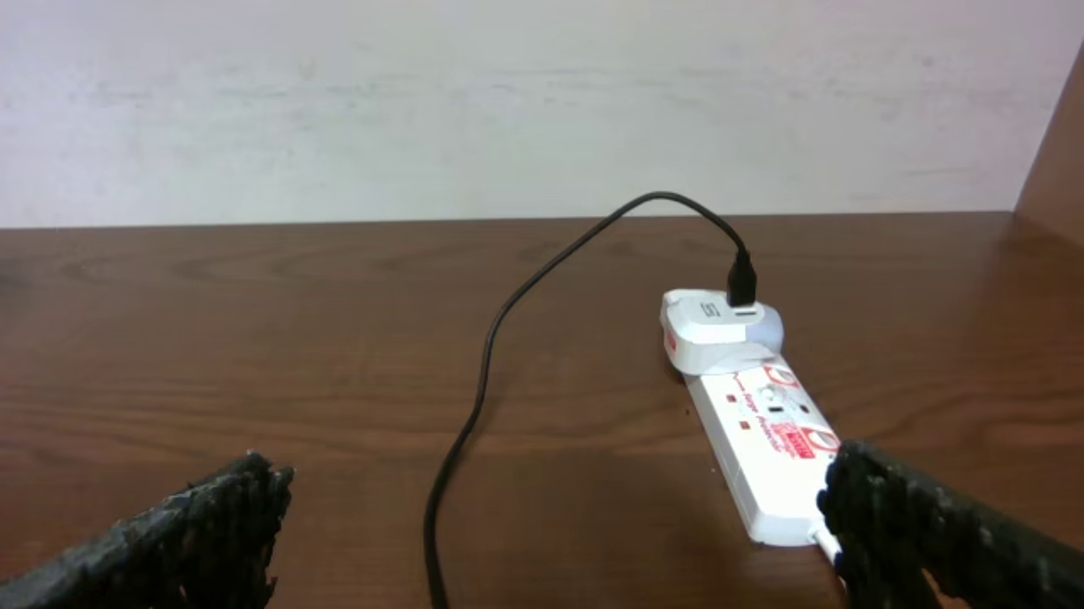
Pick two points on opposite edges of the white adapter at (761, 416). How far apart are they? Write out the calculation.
Actual span ≈ 15.5 cm
Opposite edges: (706, 292), (818, 542)
Apparent span = √((818 − 706)² + (542 − 292)²) = 274 px
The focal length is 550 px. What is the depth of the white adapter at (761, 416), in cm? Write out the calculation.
Depth = focal length × actual span ÷ apparent span = 550 × 15.5 ÷ 274 = 31.1 cm
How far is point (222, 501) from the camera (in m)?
0.081
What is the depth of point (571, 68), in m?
0.541
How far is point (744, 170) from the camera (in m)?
0.599
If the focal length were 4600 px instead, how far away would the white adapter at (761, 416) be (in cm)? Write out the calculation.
Depth = focal length × actual span ÷ apparent span = 4600 × 15.5 ÷ 274 = 260.2 cm
